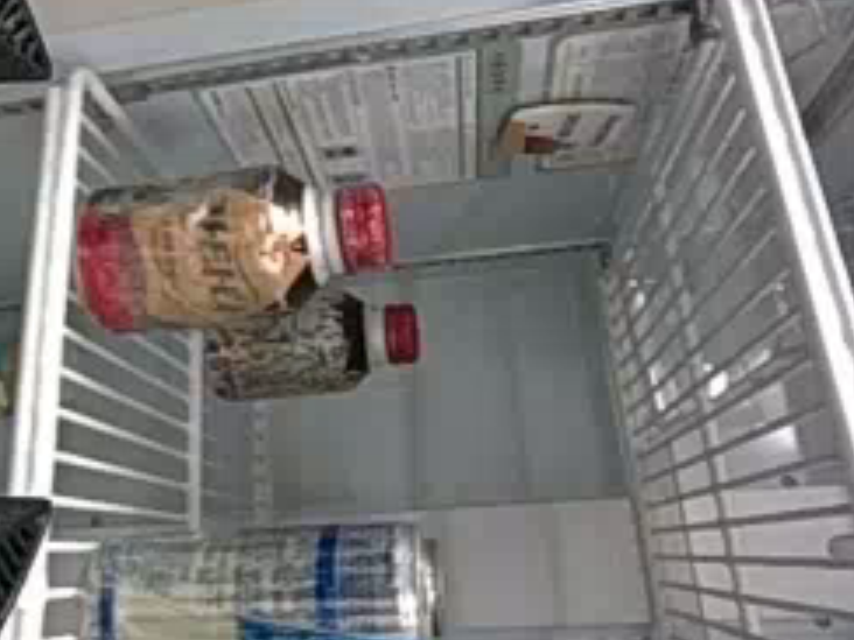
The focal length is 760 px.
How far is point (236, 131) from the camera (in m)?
0.421
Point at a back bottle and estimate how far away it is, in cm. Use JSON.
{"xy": [285, 351], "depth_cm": 45.4}
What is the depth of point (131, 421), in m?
0.403
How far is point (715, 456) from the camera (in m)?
0.376
